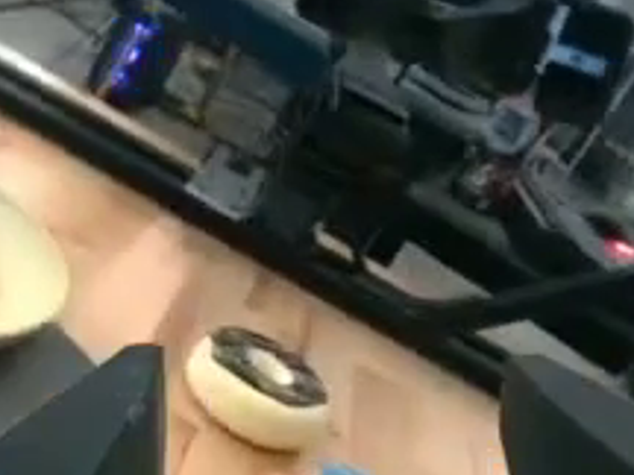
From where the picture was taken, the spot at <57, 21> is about 3855 millimetres away.
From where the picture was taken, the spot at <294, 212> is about 750 millimetres away.
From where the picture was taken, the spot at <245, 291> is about 660 millimetres away.
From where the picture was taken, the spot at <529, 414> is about 101 millimetres away.
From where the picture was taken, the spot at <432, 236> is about 1009 millimetres away.
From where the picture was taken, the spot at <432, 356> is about 723 millimetres away.
